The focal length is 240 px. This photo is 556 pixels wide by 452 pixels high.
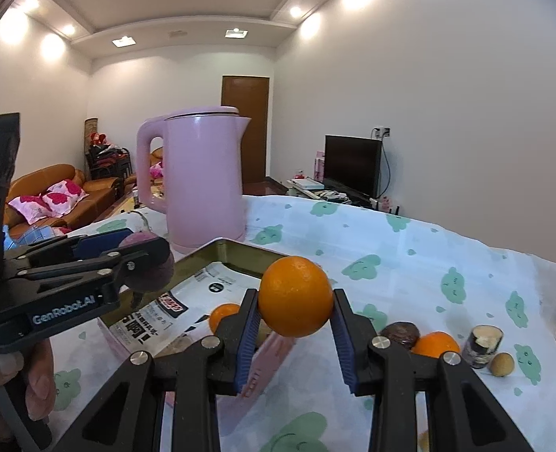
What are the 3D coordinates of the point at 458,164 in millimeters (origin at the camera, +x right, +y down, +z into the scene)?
(1031, -370, 1085)

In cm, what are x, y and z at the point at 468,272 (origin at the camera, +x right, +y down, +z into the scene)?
(28.8, 6.9, 28.2)

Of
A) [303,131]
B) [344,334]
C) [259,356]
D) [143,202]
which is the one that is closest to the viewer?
[344,334]

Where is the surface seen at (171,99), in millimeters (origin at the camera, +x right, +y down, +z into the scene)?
(-1897, -2208, 3564)

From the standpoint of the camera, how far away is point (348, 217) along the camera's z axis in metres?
0.407

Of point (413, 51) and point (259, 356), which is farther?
point (413, 51)

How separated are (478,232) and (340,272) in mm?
1199

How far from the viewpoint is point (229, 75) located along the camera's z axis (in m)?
3.732

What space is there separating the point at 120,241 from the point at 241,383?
0.164m

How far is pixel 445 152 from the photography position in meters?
1.158

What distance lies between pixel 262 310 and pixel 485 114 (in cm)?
147.6

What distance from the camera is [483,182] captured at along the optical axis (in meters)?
0.940

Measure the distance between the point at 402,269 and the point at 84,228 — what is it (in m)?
0.586

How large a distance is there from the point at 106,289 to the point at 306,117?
3158 millimetres

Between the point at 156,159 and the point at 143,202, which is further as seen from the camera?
the point at 156,159

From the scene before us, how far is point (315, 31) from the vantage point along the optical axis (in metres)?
2.357

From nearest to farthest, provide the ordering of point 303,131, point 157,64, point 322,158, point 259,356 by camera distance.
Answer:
1. point 259,356
2. point 322,158
3. point 303,131
4. point 157,64

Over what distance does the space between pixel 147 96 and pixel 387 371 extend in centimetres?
470.0

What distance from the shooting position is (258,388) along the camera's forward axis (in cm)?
15.5

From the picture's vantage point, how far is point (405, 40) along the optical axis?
1.210 meters

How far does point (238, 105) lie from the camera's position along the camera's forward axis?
396.9 cm

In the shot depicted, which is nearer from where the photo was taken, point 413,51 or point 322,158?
point 413,51

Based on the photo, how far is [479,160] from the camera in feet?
3.104
